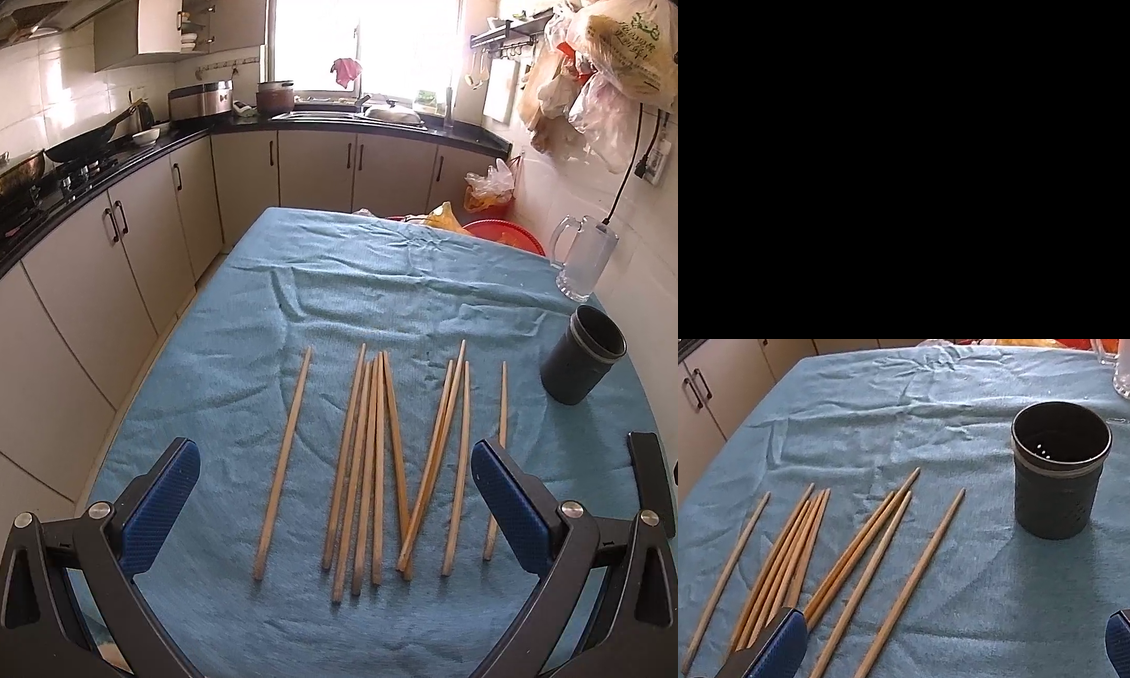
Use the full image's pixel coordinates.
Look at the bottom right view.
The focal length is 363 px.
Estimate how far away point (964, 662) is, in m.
0.260
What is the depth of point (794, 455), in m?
0.447
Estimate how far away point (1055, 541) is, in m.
0.322
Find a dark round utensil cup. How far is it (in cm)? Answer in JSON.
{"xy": [1058, 476], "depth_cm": 25.8}
